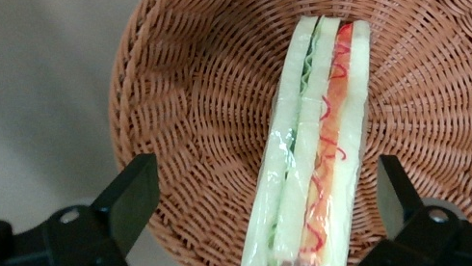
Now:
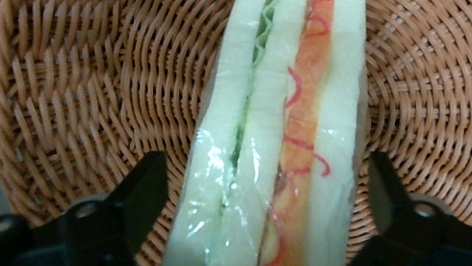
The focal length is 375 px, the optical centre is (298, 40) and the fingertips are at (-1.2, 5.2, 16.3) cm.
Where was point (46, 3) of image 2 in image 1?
[157, 43]
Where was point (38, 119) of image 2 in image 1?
[142, 119]
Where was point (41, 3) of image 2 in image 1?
[155, 43]
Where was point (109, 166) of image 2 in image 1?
[180, 153]
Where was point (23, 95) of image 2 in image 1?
[136, 103]
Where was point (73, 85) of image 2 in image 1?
[163, 96]
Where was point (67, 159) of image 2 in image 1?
[157, 147]
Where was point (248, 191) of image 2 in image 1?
[300, 165]
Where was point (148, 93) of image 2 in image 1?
[212, 103]
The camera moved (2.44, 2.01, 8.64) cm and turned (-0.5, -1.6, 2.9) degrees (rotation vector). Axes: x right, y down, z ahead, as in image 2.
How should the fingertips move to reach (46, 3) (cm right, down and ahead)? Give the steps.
Same point in image 1: (157, 43)
Lens distortion: small
With the camera's turn undone = (157, 43) rotated by (0.5, 1.6, -2.9) degrees = (169, 47)
Disparity in x = 169 - 46 = 123 px
Pixels from centre = 169 - 298 = -129 px
Depth = (focal length * move right - pixels from centre * move ahead) / disparity = (375 * 2.44 - (-129) * 8.64) / 123 = (915 - (-1114.56)) / 123 = 2029.56 / 123 = 16.5 cm
Right of the camera = (x - centre x) * depth / focal length = (46 - 298) * 16.5 / 375 = -11.1 cm
Down from the camera = (y - centre y) * depth / focal length = (3 - 40) * 16.5 / 375 = -1.6 cm
Offset = (right, down, depth) - fingertips = (-11.1, -1.6, 16.5) - (-1.2, 5.2, 16.3) = (-9.9, -6.8, 0.2) cm
Between the fingers? no
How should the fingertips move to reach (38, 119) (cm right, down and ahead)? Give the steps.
Same point in image 1: (142, 119)
Lens distortion: small
With the camera's turn undone = (142, 119) rotated by (0.5, 1.6, -2.9) degrees = (158, 122)
Disparity in x = 158 - 38 = 120 px
Pixels from centre = 158 - 298 = -140 px
Depth = (focal length * move right - pixels from centre * move ahead) / disparity = (375 * 2.44 - (-140) * 8.64) / 120 = (915 - (-1209.6)) / 120 = 2124.6 / 120 = 17.7 cm
Right of the camera = (x - centre x) * depth / focal length = (38 - 298) * 17.7 / 375 = -12.3 cm
Down from the camera = (y - centre y) * depth / focal length = (119 - 40) * 17.7 / 375 = 3.7 cm
Offset = (right, down, depth) - fingertips = (-12.3, 3.7, 17.7) - (-1.2, 5.2, 16.3) = (-11.1, -1.5, 1.4) cm
Between the fingers? no
